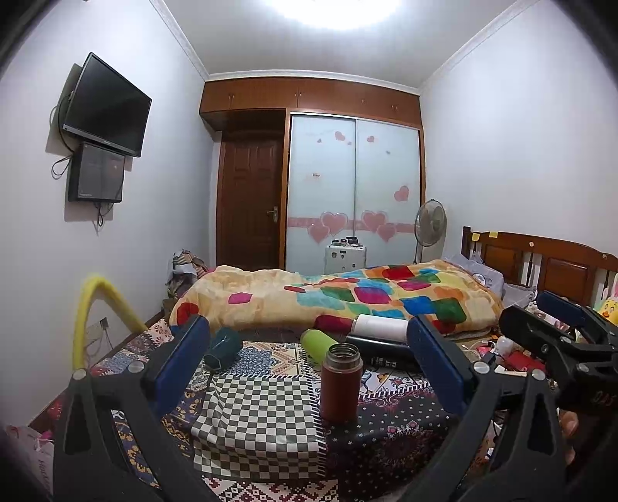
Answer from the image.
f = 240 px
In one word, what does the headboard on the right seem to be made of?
Wood
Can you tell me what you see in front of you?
I see a bedroom with a bed under a bright patchwork blanket, a wardrobe with hearts on its sliding doors, a screen on the left wall, and several cup-like containers on patterned cloth in front of my gripper.
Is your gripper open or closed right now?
My gripper is open.
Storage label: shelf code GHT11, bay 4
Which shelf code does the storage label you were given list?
Shelf code GHT11
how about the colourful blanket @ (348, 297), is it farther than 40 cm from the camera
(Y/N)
Y
